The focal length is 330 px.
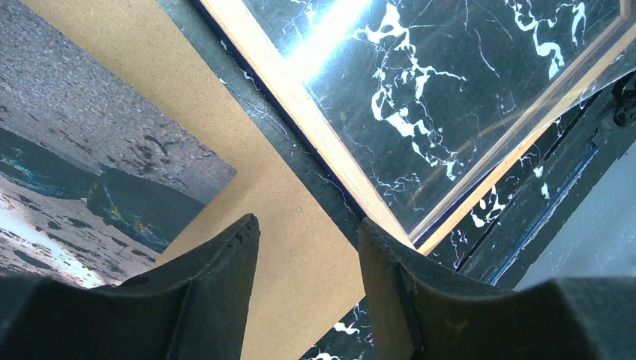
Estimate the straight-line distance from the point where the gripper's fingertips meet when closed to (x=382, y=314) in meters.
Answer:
0.06

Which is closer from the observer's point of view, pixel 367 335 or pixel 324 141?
pixel 324 141

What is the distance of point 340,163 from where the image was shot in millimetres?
205

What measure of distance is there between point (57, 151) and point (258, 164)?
100mm

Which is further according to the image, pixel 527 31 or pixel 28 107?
pixel 527 31

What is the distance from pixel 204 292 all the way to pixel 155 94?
12.4 centimetres

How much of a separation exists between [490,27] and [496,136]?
3.75 inches

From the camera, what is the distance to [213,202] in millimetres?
195

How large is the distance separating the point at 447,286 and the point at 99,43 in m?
0.17

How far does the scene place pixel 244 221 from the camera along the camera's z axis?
134 mm

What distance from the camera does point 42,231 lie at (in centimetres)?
16.0

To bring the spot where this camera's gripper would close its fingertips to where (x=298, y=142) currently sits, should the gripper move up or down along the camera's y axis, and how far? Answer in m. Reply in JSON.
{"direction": "up", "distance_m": 0.043}

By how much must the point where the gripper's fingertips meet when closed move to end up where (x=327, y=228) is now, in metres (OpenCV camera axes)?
(0.013, 0.016, 0.089)

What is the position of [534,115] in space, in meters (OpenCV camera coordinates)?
(0.204, -0.062, 0.294)

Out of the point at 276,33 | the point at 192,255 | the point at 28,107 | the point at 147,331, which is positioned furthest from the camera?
the point at 276,33

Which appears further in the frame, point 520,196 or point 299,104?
point 520,196

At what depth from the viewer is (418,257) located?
96mm

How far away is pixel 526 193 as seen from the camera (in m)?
0.35

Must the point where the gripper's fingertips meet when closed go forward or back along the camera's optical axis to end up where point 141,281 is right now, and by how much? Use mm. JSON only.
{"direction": "back", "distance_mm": 75}

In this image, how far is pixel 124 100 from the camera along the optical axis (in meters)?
0.15

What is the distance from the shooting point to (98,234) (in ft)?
0.56

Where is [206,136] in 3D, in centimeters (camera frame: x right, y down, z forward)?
(-5.9, -2.6, 18.0)

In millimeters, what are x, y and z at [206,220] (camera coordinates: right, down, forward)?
(-64, 22, 196)

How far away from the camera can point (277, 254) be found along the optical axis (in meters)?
0.23

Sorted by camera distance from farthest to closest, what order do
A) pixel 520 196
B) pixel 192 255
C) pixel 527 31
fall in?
pixel 520 196 → pixel 527 31 → pixel 192 255

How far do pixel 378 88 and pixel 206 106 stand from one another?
0.380 ft

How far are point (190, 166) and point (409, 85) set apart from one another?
16.0cm
